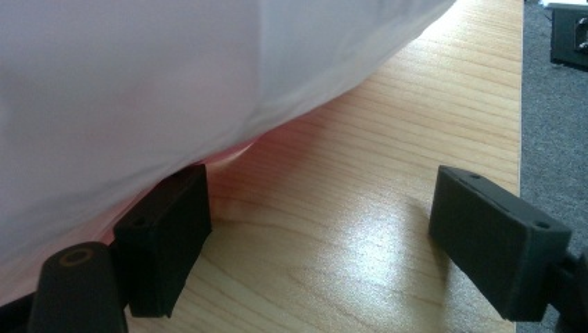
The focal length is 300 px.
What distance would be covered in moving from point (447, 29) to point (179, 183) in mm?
150

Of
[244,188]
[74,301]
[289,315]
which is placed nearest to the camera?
[74,301]

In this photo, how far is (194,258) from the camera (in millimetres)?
88

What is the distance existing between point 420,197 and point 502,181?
32 millimetres

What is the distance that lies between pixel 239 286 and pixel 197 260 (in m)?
0.016

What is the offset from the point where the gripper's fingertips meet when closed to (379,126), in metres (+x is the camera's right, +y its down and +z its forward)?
(0.026, -0.023, 0.011)

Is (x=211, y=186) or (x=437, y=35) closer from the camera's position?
(x=211, y=186)

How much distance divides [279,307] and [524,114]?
1.113 metres

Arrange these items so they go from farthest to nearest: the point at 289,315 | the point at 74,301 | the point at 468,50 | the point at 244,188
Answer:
the point at 468,50 → the point at 244,188 → the point at 289,315 → the point at 74,301

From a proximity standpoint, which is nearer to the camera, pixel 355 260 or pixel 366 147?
pixel 355 260

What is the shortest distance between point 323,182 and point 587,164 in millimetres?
1083

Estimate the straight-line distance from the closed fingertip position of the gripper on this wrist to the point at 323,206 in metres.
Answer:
0.010

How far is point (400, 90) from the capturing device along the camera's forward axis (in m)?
0.133

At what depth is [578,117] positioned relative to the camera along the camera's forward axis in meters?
0.912

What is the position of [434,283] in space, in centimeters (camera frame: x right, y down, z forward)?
(4.4, 3.7, 9.4)

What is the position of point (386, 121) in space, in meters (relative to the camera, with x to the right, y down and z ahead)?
(0.038, -0.018, 0.125)

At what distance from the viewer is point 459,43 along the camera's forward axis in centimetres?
14.7

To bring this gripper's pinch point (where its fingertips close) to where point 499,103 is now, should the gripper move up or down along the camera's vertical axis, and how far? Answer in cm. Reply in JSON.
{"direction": "up", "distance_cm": 3.3}

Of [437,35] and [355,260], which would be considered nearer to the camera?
[355,260]

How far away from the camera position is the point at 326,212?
10.6 cm

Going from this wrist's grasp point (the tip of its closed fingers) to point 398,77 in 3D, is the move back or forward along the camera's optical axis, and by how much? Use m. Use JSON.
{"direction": "forward", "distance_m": 0.024}

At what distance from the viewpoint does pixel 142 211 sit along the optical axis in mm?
67

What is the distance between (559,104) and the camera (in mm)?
936

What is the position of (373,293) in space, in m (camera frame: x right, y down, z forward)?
(0.025, 0.039, 0.092)

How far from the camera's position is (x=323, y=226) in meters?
0.103

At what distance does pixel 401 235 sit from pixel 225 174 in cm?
6.7

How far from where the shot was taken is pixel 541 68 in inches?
39.84
